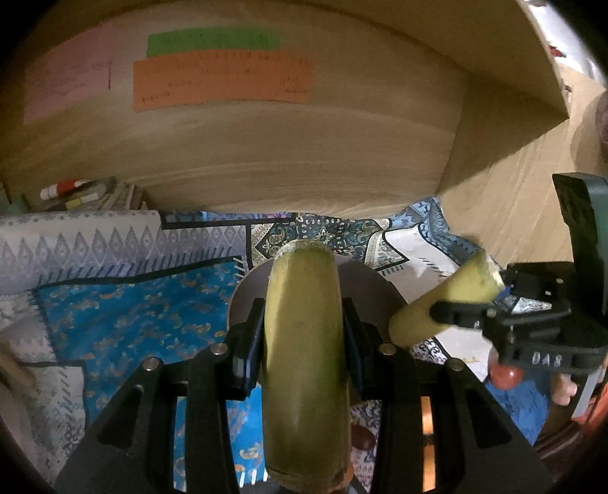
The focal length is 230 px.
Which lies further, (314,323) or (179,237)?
(179,237)

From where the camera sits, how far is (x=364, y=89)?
254 mm

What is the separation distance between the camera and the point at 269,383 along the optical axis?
8.0 cm

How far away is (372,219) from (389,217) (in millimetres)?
45

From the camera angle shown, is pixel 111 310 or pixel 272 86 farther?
pixel 272 86

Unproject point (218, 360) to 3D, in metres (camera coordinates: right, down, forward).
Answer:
(-0.029, 0.040, 0.070)

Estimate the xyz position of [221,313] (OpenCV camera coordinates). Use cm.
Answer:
(-8.9, 7.4, 23.3)

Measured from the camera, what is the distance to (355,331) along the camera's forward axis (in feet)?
0.29

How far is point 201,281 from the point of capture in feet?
0.83

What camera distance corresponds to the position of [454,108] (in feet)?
1.01

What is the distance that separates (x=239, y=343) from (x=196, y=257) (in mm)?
192

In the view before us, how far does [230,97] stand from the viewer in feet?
0.69

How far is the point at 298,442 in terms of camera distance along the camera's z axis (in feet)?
0.20

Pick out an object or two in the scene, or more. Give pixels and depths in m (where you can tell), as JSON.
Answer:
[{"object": "small red fruit", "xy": [505, 374]}, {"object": "patterned cloth", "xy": [124, 312], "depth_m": 0.174}]

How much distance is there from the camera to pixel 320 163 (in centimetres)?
30.8

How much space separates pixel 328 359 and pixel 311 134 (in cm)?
26.7

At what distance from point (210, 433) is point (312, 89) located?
30.7cm

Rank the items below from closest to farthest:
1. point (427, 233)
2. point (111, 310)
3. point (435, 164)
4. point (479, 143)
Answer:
point (111, 310)
point (479, 143)
point (435, 164)
point (427, 233)
